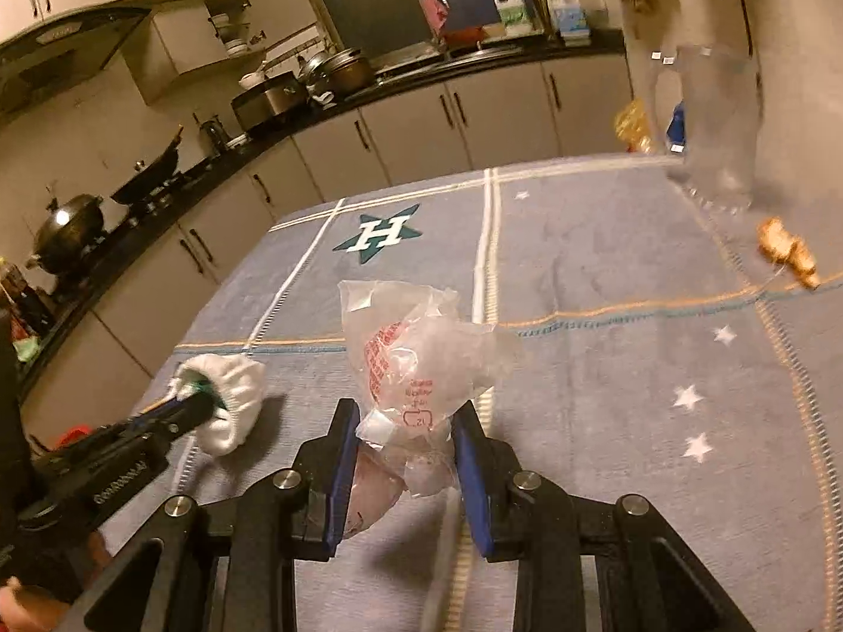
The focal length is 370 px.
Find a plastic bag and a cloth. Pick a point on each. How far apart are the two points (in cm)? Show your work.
Plastic bag: at (420, 361), depth ≈ 10.5 cm
Cloth: at (618, 283), depth ≈ 22.6 cm
Offset in the image plane ≈ 15.3 cm
Depth offset = 22.6 − 10.5 = 12.1 cm
Distance = √(offset in the image plane² + depth offset²) = √(15.3² + 12.1²) = 19.5 cm
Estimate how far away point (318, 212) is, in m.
0.514
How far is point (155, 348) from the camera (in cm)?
86.0
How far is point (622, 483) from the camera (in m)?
0.136
